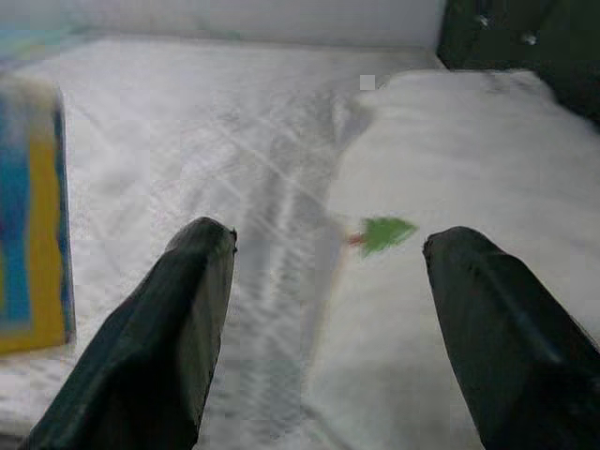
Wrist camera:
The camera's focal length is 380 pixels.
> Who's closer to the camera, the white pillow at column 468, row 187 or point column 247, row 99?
The white pillow at column 468, row 187.
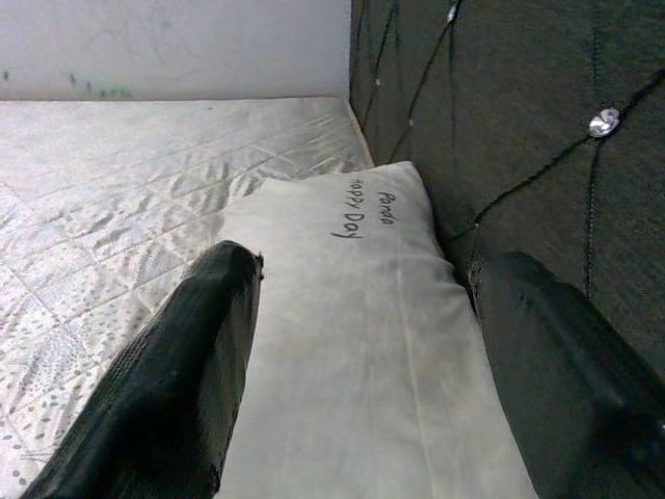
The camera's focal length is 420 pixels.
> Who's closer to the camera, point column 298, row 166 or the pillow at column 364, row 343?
The pillow at column 364, row 343.
